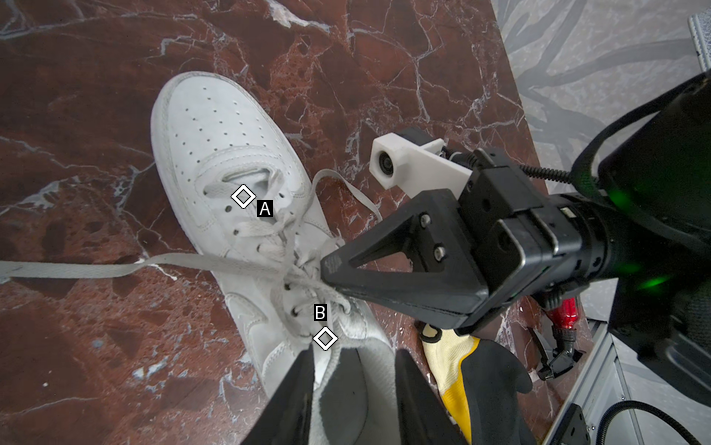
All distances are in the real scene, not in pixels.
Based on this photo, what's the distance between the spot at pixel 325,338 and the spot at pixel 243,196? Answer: I'd say 8.3 centimetres.
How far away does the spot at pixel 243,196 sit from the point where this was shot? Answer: That's 13.9 centimetres.
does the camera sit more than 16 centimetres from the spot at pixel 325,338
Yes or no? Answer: no
